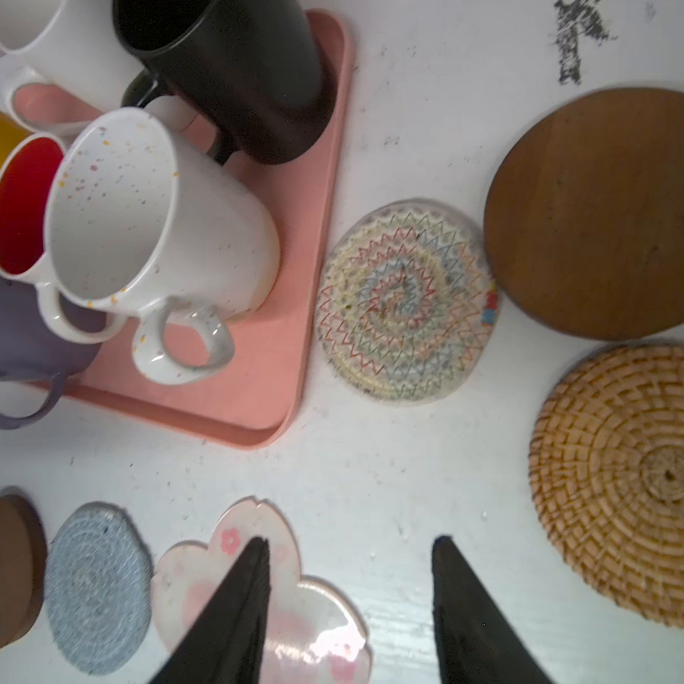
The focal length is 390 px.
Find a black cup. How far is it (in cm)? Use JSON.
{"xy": [232, 55], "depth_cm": 18.3}
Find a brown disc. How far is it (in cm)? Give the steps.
Location: (627, 207)
Opposite edges: (570, 103), (680, 323)
Size in pixels = sqrt((680 - 570)^2 + (323 - 103)^2) = 246 px
Actual size: about 10.8 cm
Depth = focal length * actual size / size in pixels = 390 * 10.8 / 246 = 17.1 cm
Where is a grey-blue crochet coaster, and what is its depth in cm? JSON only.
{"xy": [99, 561], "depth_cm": 27.9}
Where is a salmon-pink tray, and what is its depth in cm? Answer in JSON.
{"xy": [236, 409], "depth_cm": 25.2}
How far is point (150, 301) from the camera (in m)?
0.175
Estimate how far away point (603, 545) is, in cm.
16.6
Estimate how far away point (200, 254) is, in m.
0.178
